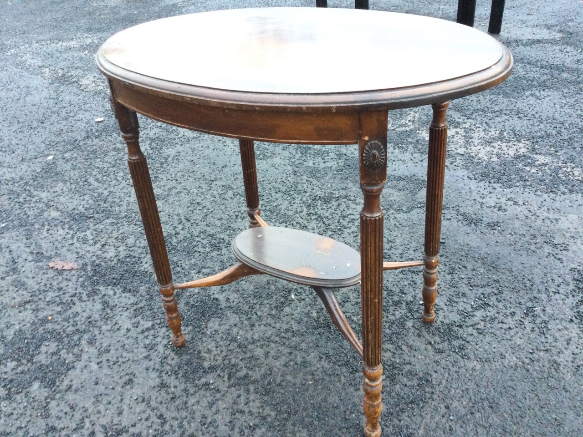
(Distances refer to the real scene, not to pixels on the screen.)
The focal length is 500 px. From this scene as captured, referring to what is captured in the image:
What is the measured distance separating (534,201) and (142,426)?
6.24 ft

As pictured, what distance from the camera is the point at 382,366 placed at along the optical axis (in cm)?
151

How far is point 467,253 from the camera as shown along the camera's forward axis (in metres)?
2.02

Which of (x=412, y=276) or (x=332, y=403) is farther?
(x=412, y=276)

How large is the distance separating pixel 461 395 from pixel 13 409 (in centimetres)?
130

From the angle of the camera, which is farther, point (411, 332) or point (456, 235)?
point (456, 235)

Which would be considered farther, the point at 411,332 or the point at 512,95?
the point at 512,95

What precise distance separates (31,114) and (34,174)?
994 millimetres

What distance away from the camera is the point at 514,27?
15.1 feet

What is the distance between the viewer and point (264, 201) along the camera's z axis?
2.46m

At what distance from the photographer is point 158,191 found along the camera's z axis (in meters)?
2.59

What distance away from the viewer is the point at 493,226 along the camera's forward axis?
7.12 ft

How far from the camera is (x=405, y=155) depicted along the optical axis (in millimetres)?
2760

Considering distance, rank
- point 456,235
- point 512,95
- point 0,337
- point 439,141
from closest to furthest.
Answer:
point 439,141 < point 0,337 < point 456,235 < point 512,95

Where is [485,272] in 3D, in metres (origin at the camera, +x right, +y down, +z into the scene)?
(0.74, 0.21, 1.91)

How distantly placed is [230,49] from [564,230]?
1617 mm

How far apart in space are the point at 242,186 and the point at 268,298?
0.89 metres

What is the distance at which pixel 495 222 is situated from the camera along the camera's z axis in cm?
219

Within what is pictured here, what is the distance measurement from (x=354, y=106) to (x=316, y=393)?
2.99 feet

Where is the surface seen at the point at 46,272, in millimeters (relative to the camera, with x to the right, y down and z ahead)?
(-990, 218, 2027)

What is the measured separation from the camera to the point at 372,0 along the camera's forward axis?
5812 mm

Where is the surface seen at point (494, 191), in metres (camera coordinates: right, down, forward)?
(0.98, -0.13, 2.41)

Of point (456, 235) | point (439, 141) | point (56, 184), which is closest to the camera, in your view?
point (439, 141)
